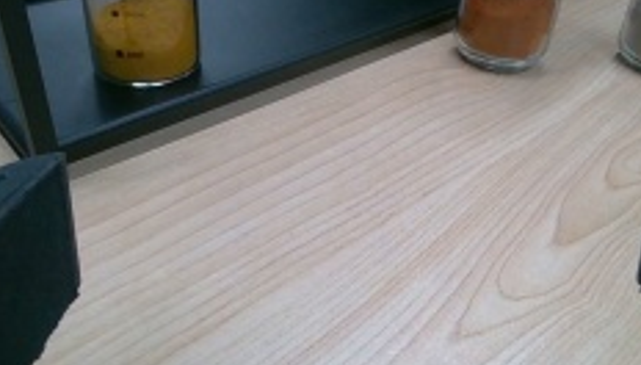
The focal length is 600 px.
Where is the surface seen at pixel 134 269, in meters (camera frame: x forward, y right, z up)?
(0.241, -0.075, -0.035)

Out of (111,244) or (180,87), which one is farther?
(180,87)

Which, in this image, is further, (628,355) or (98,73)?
(98,73)

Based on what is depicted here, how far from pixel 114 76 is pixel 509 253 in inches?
9.75

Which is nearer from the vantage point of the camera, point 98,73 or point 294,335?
point 294,335

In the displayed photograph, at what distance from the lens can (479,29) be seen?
0.417 meters

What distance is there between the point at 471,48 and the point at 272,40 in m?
0.142

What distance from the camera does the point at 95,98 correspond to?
0.348 m

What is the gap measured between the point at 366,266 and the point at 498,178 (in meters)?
0.101

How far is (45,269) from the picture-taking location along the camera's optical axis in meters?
0.084

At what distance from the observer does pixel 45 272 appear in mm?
84

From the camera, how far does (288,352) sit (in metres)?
0.216

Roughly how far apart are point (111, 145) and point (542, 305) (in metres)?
0.223

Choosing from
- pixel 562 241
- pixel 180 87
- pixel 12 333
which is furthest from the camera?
pixel 180 87

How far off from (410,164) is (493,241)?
0.064 m

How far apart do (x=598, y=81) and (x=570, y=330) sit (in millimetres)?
241

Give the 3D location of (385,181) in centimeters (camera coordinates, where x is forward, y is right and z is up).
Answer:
(30.4, 3.2, 0.1)

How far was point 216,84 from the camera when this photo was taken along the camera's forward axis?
35.3 cm

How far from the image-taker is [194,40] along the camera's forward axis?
0.375m

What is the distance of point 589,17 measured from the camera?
1.702ft

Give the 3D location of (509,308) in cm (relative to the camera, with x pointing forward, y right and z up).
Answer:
(24.2, 7.4, -4.9)

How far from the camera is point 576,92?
15.81 inches

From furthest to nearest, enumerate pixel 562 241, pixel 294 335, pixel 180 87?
pixel 180 87
pixel 562 241
pixel 294 335
